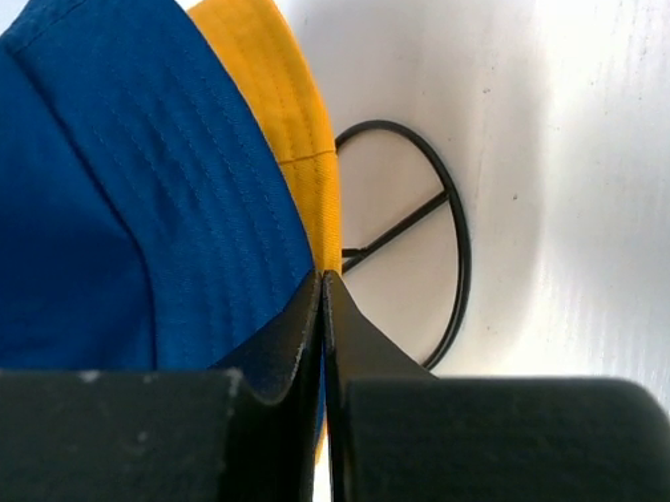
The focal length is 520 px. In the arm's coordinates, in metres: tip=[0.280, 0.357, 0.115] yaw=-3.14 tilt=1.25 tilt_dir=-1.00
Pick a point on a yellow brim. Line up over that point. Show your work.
Yellow brim: at (277, 97)
Where the gripper would land: (542, 261)
Gap right in the picture: about -0.018 m
Gap up in the picture: about 0.054 m
Picture right, in the arm's axes = (cos(yaw), sin(yaw)) = (cos(-3.14), sin(-3.14)) = (-1.000, -0.002)
Picture up, in the arm's axes = (-sin(yaw), cos(yaw)) = (0.002, -1.000)
Move = gap right * picture right + gap up * picture up = -0.018 * (-1.000, -0.002) + 0.054 * (0.002, -1.000) = (0.018, -0.054) m
New position = tip + move = (0.280, 0.357) + (0.018, -0.054) = (0.298, 0.303) m
Length of the move = sqrt(0.018^2 + (-0.054)^2) = 0.057 m
Lined up before moving (within 0.02 m)? 0.057 >= 0.02, so no
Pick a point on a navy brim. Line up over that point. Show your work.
Navy brim: at (184, 164)
Where the gripper would land: (542, 261)
Gap right in the picture: about -0.031 m
Gap up in the picture: about 0.033 m
Picture right, in the arm's axes = (cos(yaw), sin(yaw)) = (cos(-3.14), sin(-3.14)) = (-1.000, -0.002)
Picture up, in the arm's axes = (-sin(yaw), cos(yaw)) = (0.002, -1.000)
Move = gap right * picture right + gap up * picture up = -0.031 * (-1.000, -0.002) + 0.033 * (0.002, -1.000) = (0.031, -0.033) m
New position = tip + move = (0.280, 0.357) + (0.031, -0.033) = (0.311, 0.324) m
Length of the move = sqrt(0.031^2 + (-0.033)^2) = 0.045 m
Lined up before moving (within 0.02 m)? 0.045 >= 0.02, so no
